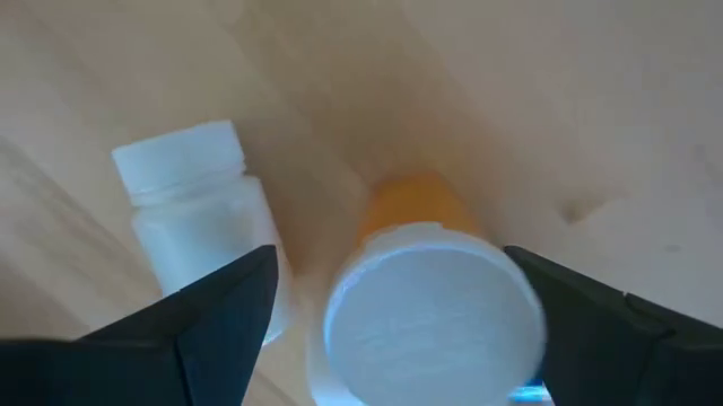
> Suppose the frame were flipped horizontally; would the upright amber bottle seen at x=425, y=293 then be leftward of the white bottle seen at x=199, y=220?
yes
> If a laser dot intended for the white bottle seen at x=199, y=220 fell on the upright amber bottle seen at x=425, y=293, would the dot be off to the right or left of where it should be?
right
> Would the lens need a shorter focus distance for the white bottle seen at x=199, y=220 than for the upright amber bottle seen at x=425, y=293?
no
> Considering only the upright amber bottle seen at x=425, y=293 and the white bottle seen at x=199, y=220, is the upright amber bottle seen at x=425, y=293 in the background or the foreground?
the foreground
